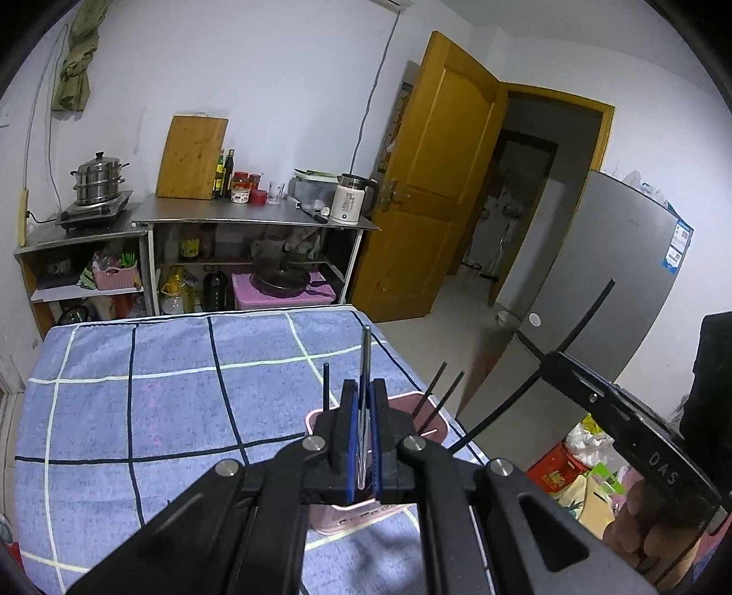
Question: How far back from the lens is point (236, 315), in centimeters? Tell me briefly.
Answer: The photo places point (236, 315) at a depth of 53.5 centimeters.

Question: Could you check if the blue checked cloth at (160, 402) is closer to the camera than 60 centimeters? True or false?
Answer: True

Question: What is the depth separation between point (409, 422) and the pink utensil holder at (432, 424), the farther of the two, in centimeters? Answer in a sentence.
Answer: How much farther the pink utensil holder at (432, 424) is than point (409, 422) from the camera: 21.0 centimeters.

